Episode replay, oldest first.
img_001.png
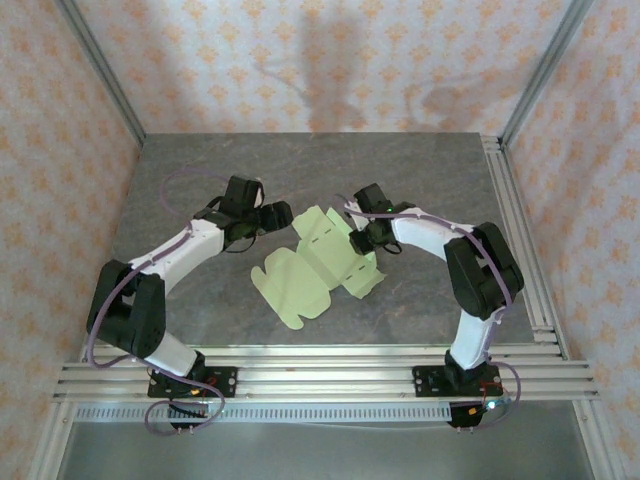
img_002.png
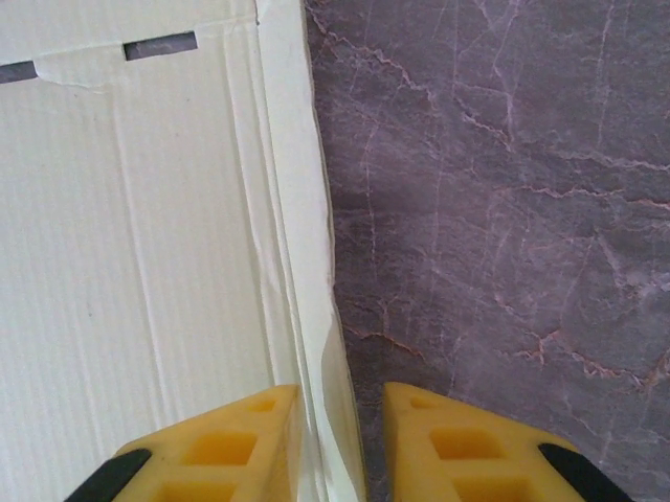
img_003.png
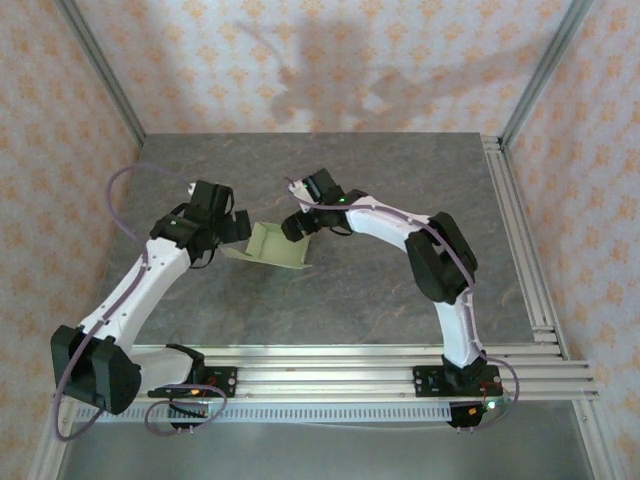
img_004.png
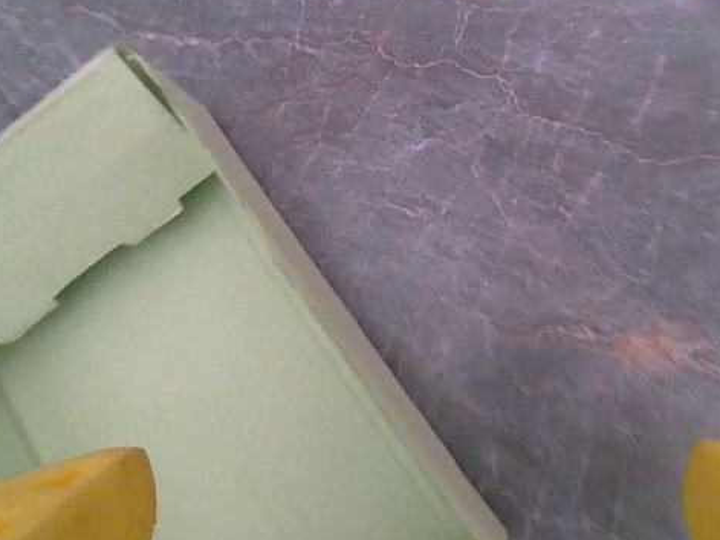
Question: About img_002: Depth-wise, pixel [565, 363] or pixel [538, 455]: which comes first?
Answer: pixel [538, 455]

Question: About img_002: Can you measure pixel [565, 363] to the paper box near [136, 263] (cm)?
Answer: 12.2

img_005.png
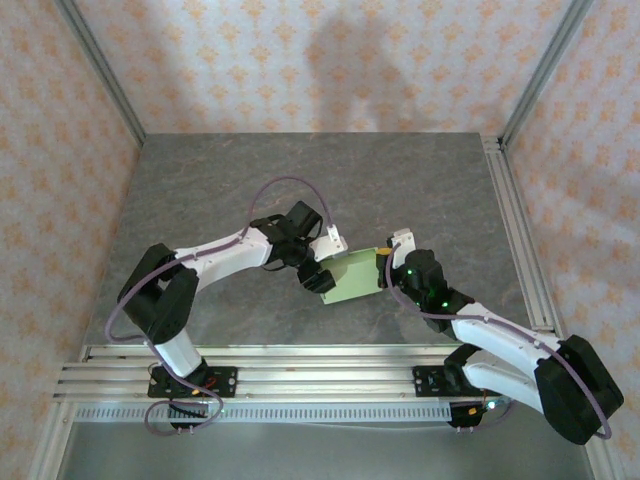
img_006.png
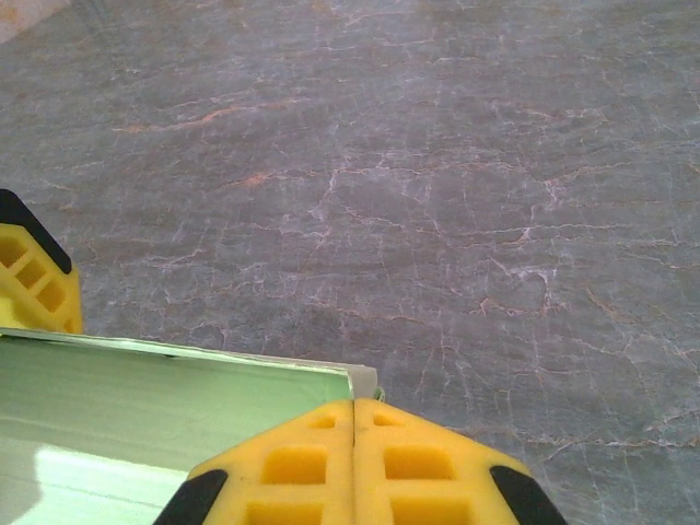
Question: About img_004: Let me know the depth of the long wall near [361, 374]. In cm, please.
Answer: 15.7

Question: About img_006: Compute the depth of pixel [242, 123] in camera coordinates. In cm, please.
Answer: 37.7

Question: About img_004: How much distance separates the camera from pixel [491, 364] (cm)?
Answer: 15.5

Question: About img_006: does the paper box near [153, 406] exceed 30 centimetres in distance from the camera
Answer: no

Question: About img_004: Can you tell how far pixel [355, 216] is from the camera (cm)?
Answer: 17.1

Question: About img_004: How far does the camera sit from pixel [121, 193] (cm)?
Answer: 16.1

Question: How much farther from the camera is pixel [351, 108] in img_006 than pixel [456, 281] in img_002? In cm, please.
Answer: 25.3

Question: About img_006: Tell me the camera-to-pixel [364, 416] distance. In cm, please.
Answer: 8.1

